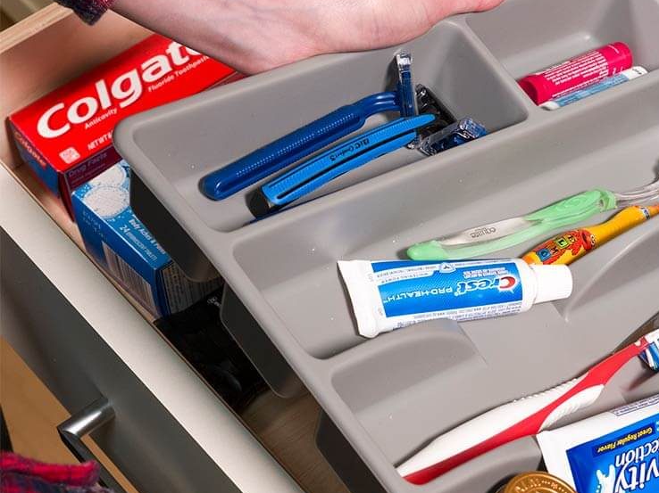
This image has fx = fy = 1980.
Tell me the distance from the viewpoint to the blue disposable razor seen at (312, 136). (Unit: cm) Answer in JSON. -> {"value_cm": 108.6}
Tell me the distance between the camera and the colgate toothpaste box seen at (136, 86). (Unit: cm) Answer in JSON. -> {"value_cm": 116.1}
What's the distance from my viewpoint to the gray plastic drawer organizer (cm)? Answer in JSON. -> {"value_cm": 111.2}
